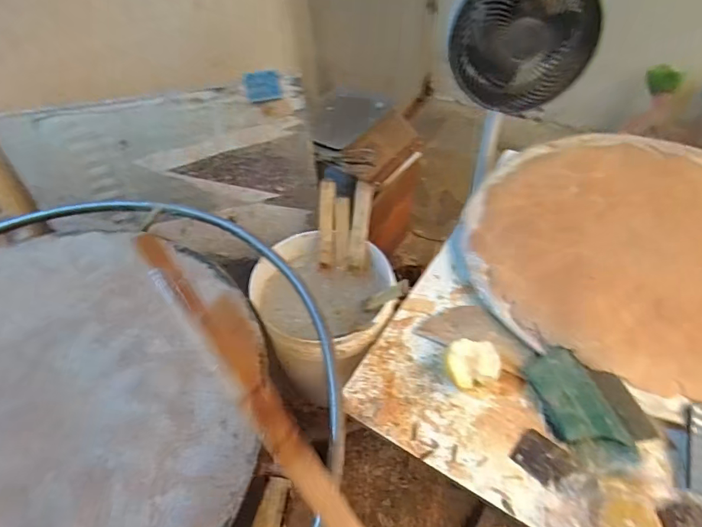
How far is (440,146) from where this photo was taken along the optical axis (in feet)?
7.622

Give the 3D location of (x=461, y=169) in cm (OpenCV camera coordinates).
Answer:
(52.8, -44.7, 217.8)

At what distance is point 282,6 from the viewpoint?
58.13 inches

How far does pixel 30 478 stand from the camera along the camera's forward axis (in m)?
0.512

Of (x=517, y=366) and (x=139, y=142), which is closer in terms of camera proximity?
(x=517, y=366)

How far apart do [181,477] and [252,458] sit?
0.079 meters

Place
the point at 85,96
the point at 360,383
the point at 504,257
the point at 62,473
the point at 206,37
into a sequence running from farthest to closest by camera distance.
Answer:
the point at 206,37 > the point at 85,96 > the point at 504,257 > the point at 360,383 > the point at 62,473

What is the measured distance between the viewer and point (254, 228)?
112.0cm

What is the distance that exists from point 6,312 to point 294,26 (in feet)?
4.141

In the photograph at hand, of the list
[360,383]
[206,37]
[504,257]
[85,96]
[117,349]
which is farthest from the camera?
[206,37]

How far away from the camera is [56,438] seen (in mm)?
539

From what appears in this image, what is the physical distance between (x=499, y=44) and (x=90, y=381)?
0.924 meters

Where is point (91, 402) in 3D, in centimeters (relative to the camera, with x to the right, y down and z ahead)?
(-32.3, 17.2, 56.8)

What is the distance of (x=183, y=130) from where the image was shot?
0.933 meters

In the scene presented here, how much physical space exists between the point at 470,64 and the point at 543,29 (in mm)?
151

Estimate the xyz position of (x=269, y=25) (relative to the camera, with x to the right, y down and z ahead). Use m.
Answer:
(-0.267, -0.782, 1.498)

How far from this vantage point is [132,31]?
41.44 inches

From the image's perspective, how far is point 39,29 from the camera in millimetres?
916

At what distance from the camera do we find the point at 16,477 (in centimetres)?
51.6

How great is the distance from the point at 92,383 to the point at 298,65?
4.388 feet

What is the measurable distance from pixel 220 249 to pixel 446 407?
0.686m

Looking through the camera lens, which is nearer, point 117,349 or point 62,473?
point 62,473

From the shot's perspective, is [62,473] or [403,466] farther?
[403,466]
